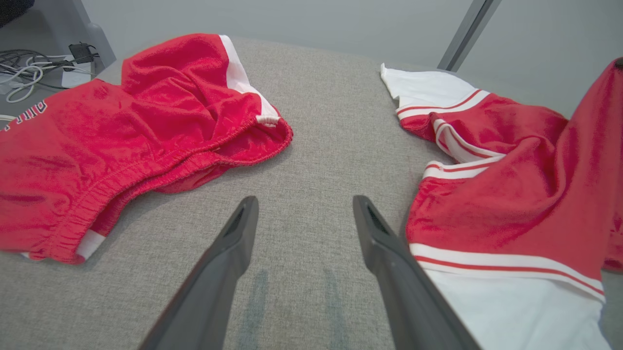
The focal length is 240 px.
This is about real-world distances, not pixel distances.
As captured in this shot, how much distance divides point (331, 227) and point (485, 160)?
146 millimetres

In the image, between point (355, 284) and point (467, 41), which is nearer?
point (355, 284)

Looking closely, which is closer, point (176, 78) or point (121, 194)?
point (121, 194)

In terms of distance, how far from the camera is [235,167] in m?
0.208

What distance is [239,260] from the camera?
0.265ft

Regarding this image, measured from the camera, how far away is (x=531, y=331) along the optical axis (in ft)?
0.501

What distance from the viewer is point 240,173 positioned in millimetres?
206

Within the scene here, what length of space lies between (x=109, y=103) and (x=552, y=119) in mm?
429

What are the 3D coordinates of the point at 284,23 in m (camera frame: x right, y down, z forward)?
(-0.068, -0.407, 0.596)

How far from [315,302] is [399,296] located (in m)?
0.110

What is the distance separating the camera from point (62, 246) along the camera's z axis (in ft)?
0.450

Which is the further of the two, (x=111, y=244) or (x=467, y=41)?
(x=467, y=41)

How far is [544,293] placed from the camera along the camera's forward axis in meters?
0.166

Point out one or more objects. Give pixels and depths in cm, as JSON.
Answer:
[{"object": "shirt", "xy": [511, 194], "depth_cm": 18.6}]

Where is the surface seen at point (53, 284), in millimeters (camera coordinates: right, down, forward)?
(-169, 66, 147)

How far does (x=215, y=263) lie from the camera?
0.072m

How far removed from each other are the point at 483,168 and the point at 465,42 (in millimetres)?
609

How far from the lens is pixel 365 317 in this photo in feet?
0.518
